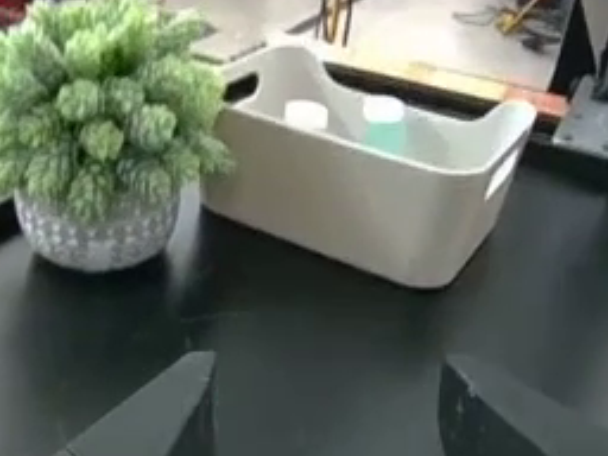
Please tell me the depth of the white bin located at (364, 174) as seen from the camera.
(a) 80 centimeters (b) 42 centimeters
b
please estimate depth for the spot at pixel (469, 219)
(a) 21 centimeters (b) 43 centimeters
b
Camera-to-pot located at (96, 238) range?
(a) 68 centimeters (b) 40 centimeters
b
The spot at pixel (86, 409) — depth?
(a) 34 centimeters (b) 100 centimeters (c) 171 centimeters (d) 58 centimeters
a
